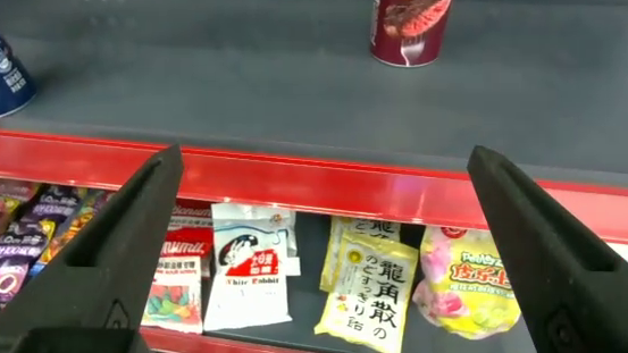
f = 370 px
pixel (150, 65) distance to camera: 344 millimetres
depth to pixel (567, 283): 81 millimetres
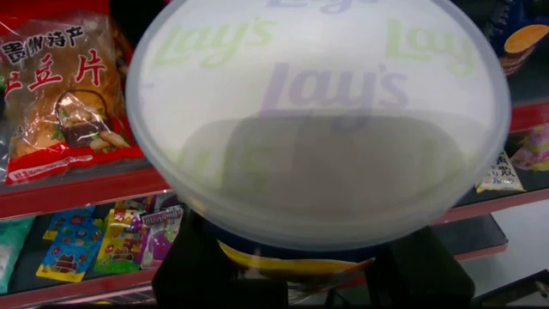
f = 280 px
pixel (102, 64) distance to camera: 373 millimetres
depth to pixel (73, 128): 350 millimetres
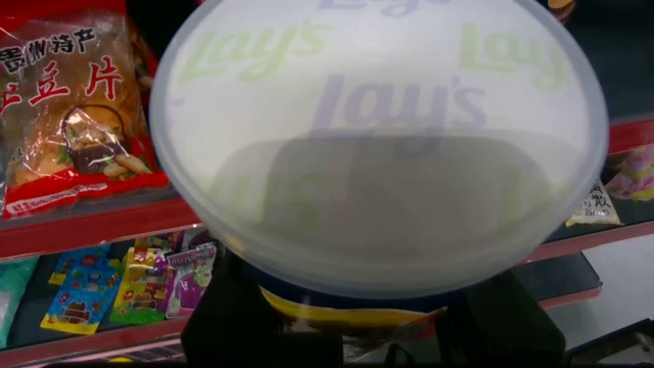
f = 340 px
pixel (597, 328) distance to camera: 1071 millimetres
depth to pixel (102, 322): 687 millimetres
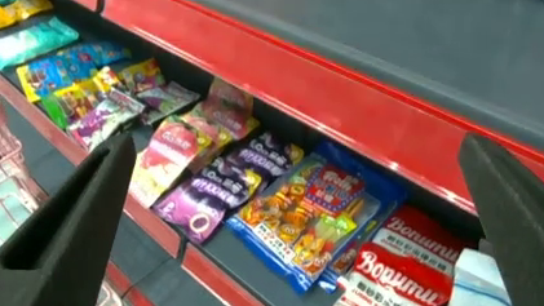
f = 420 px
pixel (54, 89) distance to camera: 917 millimetres
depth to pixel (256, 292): 592 millimetres
